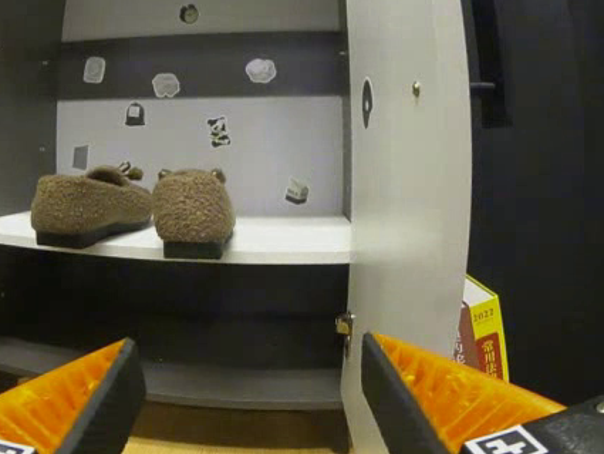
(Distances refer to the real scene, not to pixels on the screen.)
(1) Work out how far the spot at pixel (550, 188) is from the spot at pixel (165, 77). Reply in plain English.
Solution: Going straight from the spot at pixel (550, 188) to the spot at pixel (165, 77) covers 0.833 meters.
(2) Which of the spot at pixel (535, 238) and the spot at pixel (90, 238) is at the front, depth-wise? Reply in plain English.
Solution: The spot at pixel (535, 238) and the spot at pixel (90, 238) differ in depth, and the closer of them is the spot at pixel (90, 238).
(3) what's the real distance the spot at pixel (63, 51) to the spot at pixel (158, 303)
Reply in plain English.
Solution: The distance separating the spot at pixel (63, 51) and the spot at pixel (158, 303) is roughly 0.539 meters.
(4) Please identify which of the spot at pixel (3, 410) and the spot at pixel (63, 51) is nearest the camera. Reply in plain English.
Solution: From the camera's viewpoint, the closer of the spot at pixel (3, 410) and the spot at pixel (63, 51) is the spot at pixel (3, 410).
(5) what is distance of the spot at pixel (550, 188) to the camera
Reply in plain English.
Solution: Seen from the camera, the spot at pixel (550, 188) lies at a depth of 0.893 meters.
